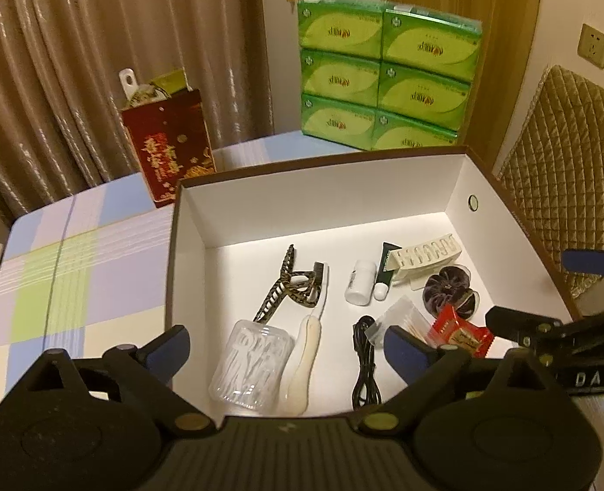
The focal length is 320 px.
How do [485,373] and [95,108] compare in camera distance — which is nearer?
[485,373]

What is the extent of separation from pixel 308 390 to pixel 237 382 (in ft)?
0.246

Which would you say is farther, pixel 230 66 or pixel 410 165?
pixel 230 66

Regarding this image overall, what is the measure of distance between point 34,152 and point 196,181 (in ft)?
4.790

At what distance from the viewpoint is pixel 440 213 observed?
18.46 inches

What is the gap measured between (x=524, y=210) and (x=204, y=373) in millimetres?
963

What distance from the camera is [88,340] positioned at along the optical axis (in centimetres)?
35.0

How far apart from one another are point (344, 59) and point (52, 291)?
0.612m

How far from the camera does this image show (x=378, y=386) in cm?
30.7

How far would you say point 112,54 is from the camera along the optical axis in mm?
1014

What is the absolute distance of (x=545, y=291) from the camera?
0.268 metres

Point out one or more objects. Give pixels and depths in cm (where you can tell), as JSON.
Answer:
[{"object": "white bottle", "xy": [361, 281], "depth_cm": 37.3}, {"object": "cream toothbrush", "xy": [305, 365], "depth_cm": 32.7}, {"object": "checked tablecloth", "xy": [77, 270], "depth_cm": 42.2}, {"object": "white-walled box", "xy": [294, 201], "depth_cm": 39.3}, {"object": "red gift bag", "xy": [168, 149], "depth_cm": 42.6}, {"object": "black cable", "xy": [365, 365]}]

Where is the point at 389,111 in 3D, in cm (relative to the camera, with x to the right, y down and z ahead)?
(15.0, -22.9, 50.5)

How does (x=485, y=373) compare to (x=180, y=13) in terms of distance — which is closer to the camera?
(x=485, y=373)

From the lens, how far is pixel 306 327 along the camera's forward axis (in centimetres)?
35.5

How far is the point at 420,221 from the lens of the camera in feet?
1.506

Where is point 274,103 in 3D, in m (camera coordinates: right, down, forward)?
(-0.129, -0.690, 1.463)

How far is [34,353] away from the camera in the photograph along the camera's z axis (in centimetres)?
32.9
